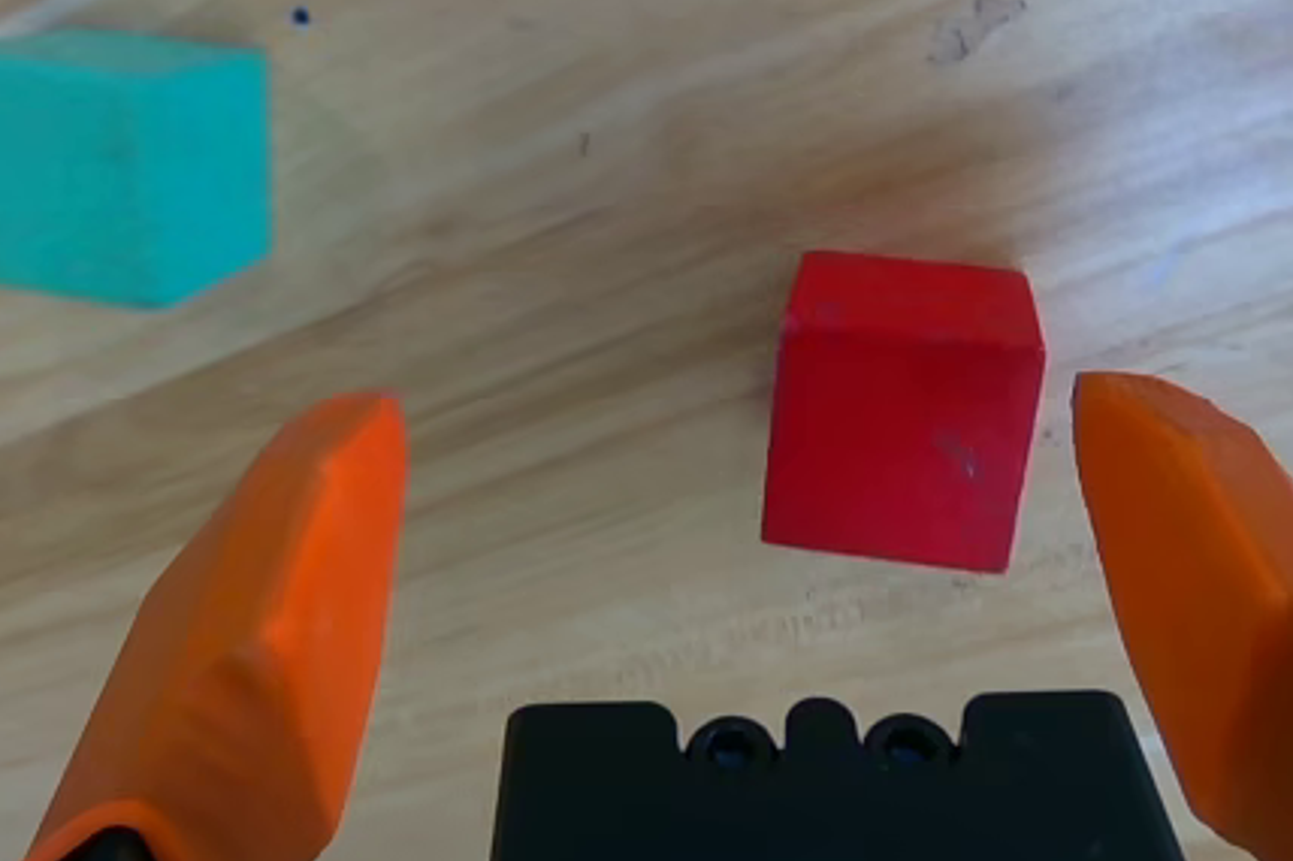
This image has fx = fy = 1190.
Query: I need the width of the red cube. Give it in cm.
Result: That'd be about 4.0 cm.
